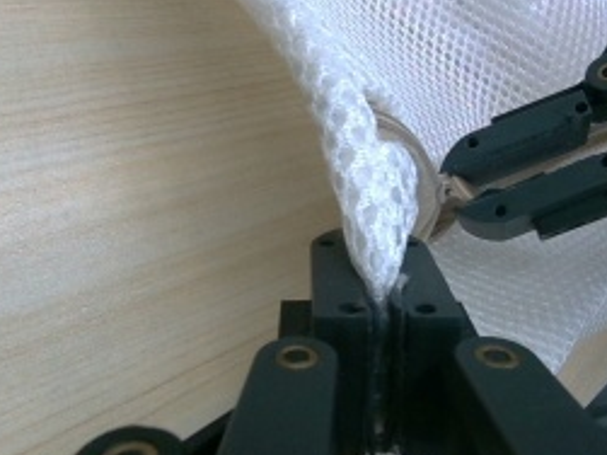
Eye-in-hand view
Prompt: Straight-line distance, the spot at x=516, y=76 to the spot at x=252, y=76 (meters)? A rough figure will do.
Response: 0.11m

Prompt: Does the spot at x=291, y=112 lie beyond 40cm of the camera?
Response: No

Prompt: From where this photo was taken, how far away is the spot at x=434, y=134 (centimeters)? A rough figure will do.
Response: 19cm

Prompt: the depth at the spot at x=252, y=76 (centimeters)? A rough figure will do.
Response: 16cm

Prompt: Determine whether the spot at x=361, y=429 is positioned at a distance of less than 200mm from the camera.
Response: Yes

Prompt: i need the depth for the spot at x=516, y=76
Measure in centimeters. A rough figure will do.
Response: 21cm

